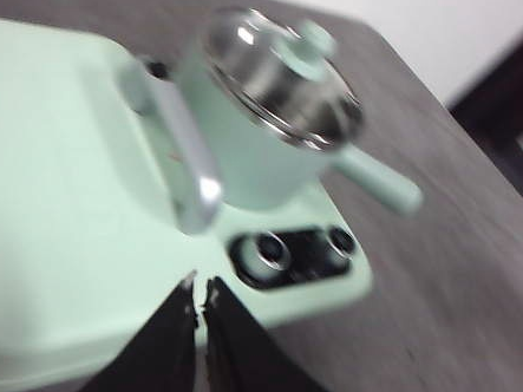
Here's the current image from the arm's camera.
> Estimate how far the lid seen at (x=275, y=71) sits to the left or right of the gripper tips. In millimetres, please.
The TCP must translate sideways to align with the lid seen at (x=275, y=71), by 57 mm to the right.
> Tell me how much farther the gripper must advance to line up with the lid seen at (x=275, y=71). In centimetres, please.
In the pointing direction, the distance still to close between the jaws and the lid seen at (x=275, y=71) is 31.2 cm.
